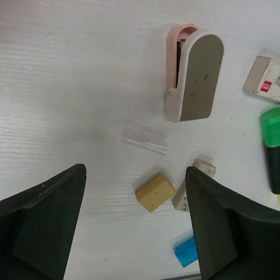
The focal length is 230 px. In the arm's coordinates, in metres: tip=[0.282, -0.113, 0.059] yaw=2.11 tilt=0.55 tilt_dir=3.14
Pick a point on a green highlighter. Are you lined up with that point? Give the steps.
Green highlighter: pixel (276, 148)
Spot straight below the gripper: (120, 143)
Gap right in the picture ≈ 0.149 m
Gap up in the picture ≈ -0.017 m
Picture right, in the arm's axes = (cos(yaw), sin(yaw)) = (cos(2.11), sin(2.11)) = (-0.513, 0.858)
Picture up, in the arm's axes = (-sin(yaw), cos(yaw)) = (-0.858, -0.513)
Move = gap right × picture right + gap up × picture up = 0.149 × (-0.513, 0.858) + (-0.017) × (-0.858, -0.513) = (-0.062, 0.137) m
New position = tip + move = (0.282, -0.113) + (-0.062, 0.137) = (0.220, 0.024) m
Length of the move = √((-0.062)² + 0.137²) = 0.150 m
Lined up (within 0.02 m)? 0.150 ≥ 0.02, so no
